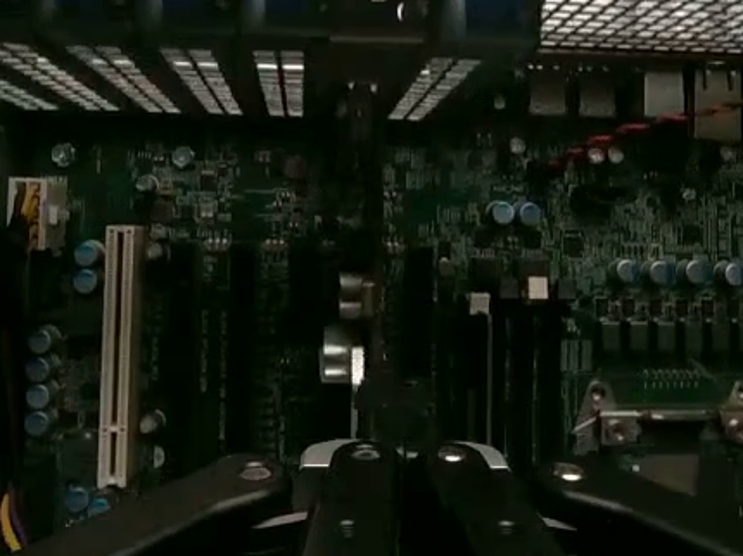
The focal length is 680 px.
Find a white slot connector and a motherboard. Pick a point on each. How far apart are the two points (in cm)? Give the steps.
White slot connector: pixel (123, 244), depth ~ 22.7 cm
Motherboard: pixel (584, 308), depth ~ 24.9 cm
Difference across the image ~ 16.3 cm
Depth difference = 24.9 - 22.7 = 2.2 cm
Distance = sqrt(difference across the image**2 + depth difference**2) = sqrt(16.3**2 + 2.2**2) = 16.4 cm
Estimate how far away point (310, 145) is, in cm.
24.5
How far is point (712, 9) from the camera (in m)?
0.177
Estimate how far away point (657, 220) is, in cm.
25.3
